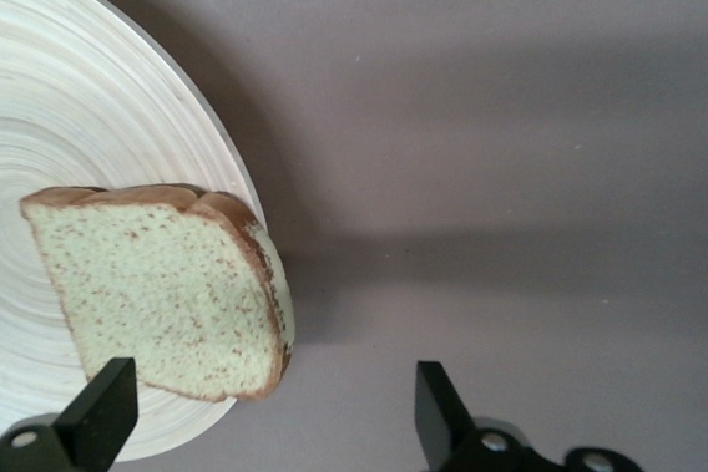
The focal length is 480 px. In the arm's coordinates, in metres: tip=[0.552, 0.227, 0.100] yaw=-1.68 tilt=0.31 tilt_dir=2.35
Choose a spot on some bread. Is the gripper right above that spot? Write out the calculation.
Bread: pixel (166, 274)
Going straight down, the gripper lands at: (327, 242)
Offset right in the picture ≈ -0.069 m
Offset up in the picture ≈ 0.000 m
Picture right, in the arm's axes = (cos(yaw), sin(yaw)) = (cos(-1.68), sin(-1.68)) = (-0.109, -0.994)
Picture up, in the arm's axes = (-sin(yaw), cos(yaw)) = (0.994, -0.109)
Move = offset right × picture right + offset up × picture up = -0.069 × (-0.109, -0.994) + 0.000 × (0.994, -0.109) = (0.008, 0.069) m
New position = tip + move = (0.552, 0.227) + (0.008, 0.069) = (0.560, 0.296) m
Distance to move = √(0.008² + 0.069²) = 0.069 m
Lined up (within 0.02 m)? 0.069 ≥ 0.02, so no
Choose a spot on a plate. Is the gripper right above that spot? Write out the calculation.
Plate: pixel (41, 89)
Going straight down, the gripper lands at: (327, 242)
Offset right in the picture ≈ -0.143 m
Offset up in the picture ≈ 0.082 m
Picture right, in the arm's axes = (cos(yaw), sin(yaw)) = (cos(-1.68), sin(-1.68)) = (-0.109, -0.994)
Picture up, in the arm's axes = (-sin(yaw), cos(yaw)) = (0.994, -0.109)
Move = offset right × picture right + offset up × picture up = -0.143 × (-0.109, -0.994) + 0.082 × (0.994, -0.109) = (0.097, 0.133) m
New position = tip + move = (0.552, 0.227) + (0.097, 0.133) = (0.649, 0.360) m
Distance to move = √(0.097² + 0.133²) = 0.165 m
Lined up (within 0.02 m)? 0.165 ≥ 0.02, so no
